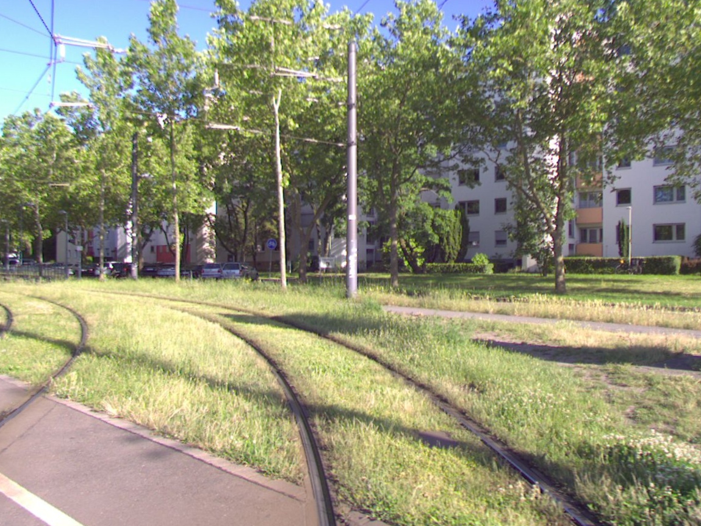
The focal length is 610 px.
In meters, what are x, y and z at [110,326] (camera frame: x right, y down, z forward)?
(-4.40, 1.14, 11.40)

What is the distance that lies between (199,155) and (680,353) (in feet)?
175

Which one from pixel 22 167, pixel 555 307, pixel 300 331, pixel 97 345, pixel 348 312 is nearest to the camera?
pixel 97 345

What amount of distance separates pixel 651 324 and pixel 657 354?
3.84 meters

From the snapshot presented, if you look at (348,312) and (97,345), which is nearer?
(97,345)

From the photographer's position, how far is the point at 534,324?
37.6 ft

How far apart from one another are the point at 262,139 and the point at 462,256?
21354 mm

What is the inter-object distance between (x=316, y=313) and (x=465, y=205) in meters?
43.0

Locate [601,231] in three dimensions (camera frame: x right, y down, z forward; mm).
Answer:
(21181, -2560, 50369)

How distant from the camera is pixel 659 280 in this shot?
30.3 meters

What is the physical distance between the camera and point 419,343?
8.82m

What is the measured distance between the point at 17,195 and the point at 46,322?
54.1 m

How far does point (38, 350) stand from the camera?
30.4 feet

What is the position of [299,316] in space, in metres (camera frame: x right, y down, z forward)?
(-1.13, 1.15, 13.65)

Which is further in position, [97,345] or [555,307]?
[555,307]

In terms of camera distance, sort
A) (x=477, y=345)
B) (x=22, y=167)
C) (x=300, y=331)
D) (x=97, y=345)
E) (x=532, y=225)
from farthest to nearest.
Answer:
(x=22, y=167) > (x=532, y=225) > (x=300, y=331) > (x=97, y=345) > (x=477, y=345)

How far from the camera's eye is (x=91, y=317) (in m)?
13.6

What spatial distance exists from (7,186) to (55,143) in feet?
75.8

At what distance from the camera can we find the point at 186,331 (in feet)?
36.3

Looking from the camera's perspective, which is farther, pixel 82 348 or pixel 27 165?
pixel 27 165

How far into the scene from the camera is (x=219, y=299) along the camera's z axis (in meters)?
19.0

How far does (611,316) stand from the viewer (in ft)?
41.7

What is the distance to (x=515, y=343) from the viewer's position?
896 centimetres
